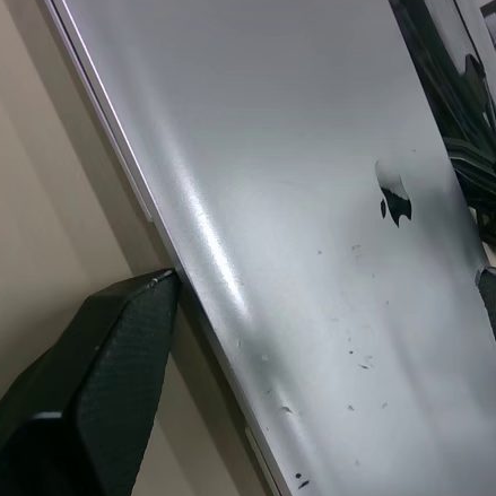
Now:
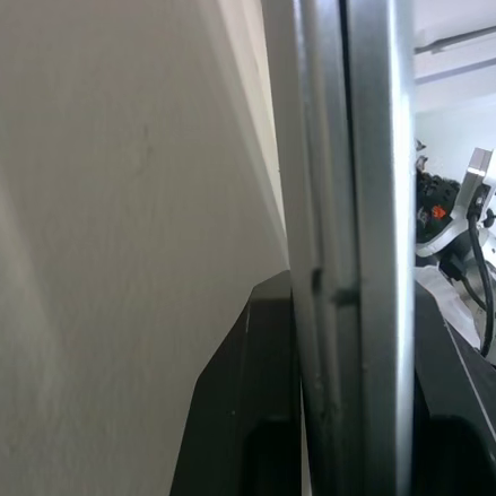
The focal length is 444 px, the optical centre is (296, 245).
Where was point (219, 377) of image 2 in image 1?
on the gripper
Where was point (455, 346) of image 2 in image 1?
on the gripper
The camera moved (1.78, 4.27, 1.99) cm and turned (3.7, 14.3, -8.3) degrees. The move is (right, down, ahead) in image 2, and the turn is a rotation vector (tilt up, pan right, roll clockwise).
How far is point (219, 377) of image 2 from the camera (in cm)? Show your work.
Same point in image 1: it moves with the camera, so can't triangulate
Estimated depth ~ 6.5 cm
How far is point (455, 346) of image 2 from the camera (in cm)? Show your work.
Same point in image 1: it moves with the camera, so can't triangulate
Estimated depth ~ 7.1 cm
